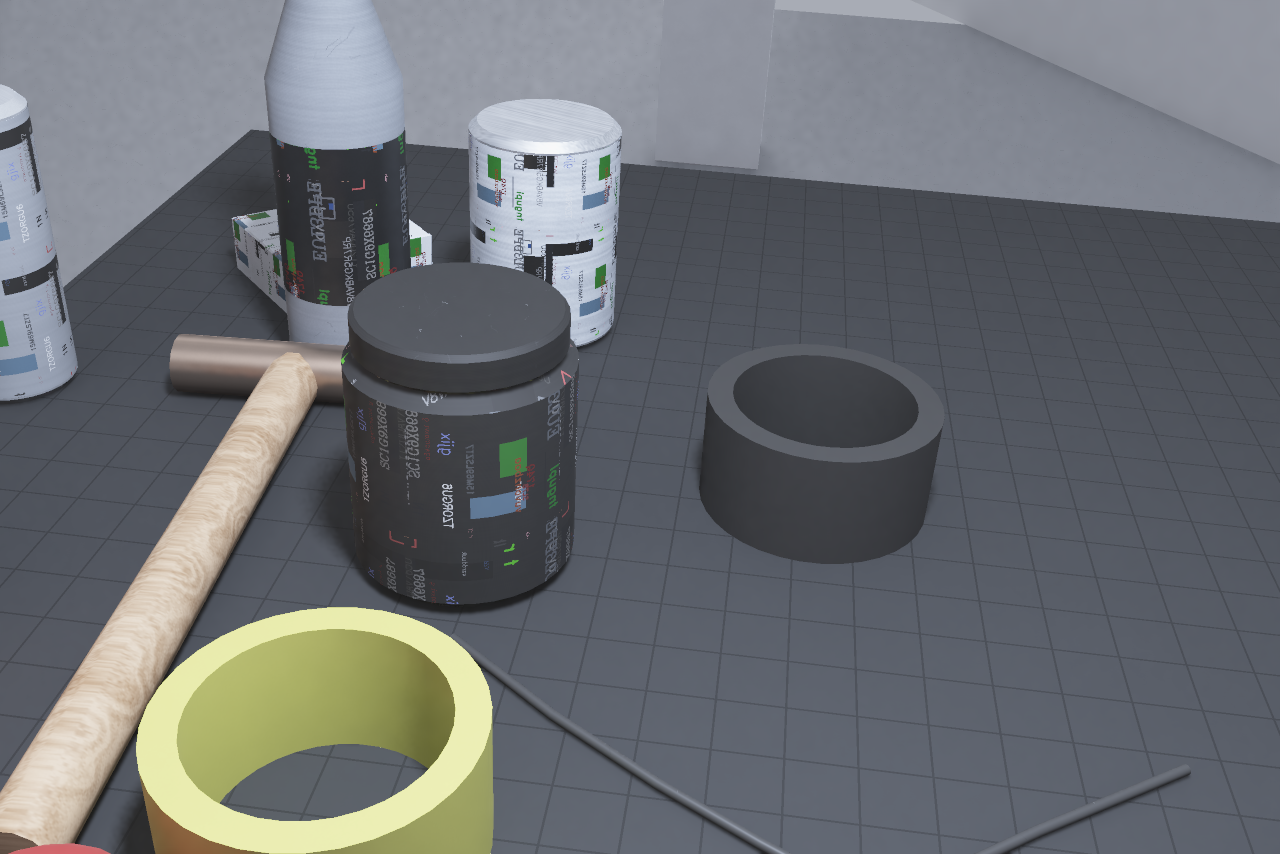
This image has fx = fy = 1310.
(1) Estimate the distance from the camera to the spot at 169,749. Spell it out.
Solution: Thirty-six centimetres.
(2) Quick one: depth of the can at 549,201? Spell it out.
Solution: Sixty-two centimetres.
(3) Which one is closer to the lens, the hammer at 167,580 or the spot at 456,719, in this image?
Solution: The spot at 456,719.
